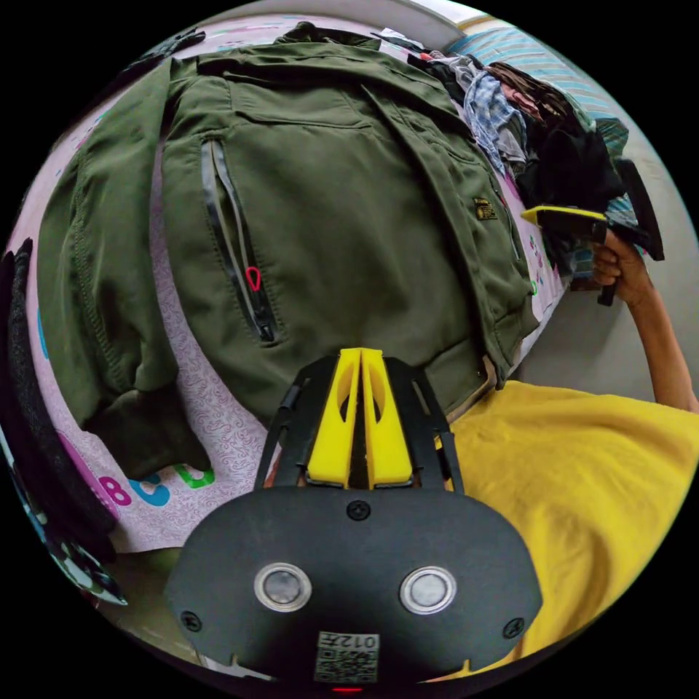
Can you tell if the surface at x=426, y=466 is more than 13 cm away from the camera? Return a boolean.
False
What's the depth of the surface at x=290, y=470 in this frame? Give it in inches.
Approx. 2.4 in
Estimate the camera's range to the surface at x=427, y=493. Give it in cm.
Approx. 4.9 cm
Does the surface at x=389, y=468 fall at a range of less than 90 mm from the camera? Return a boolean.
True
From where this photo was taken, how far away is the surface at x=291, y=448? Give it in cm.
Approx. 6.8 cm
